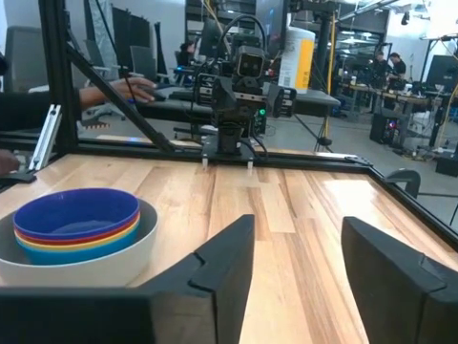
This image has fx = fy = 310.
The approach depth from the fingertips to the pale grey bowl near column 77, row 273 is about 5.2 in.
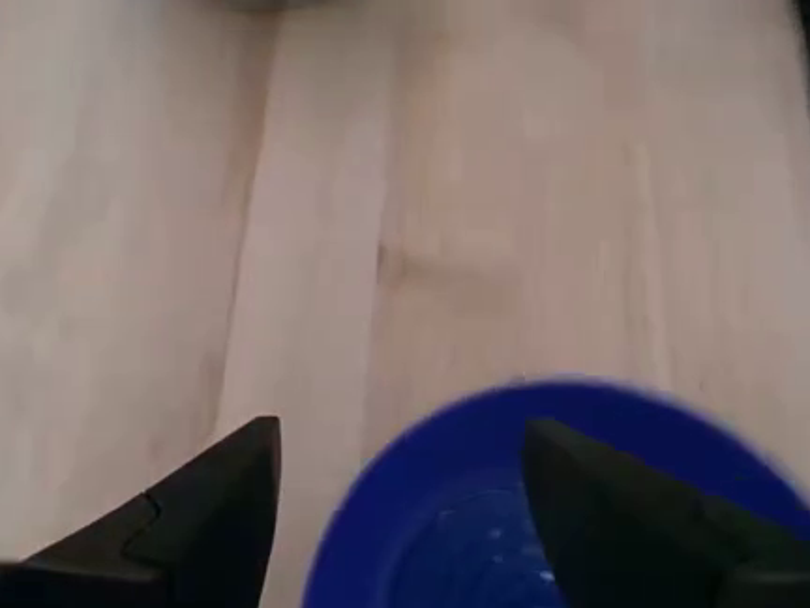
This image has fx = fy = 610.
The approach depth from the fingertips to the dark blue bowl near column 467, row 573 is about 1.7 in.
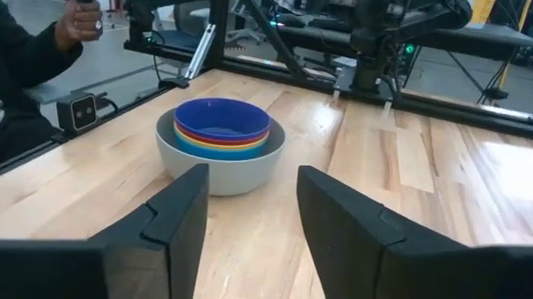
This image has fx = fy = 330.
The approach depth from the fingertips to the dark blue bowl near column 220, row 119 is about 12.4 in.
